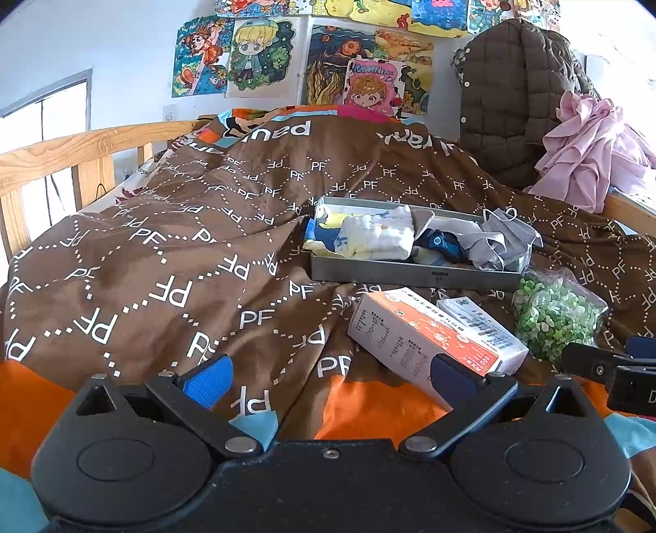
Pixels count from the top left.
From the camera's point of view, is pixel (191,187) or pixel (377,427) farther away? pixel (191,187)
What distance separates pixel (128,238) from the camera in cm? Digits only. 23.9
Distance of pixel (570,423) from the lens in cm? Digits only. 5.4
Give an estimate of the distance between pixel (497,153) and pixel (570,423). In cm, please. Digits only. 96.9
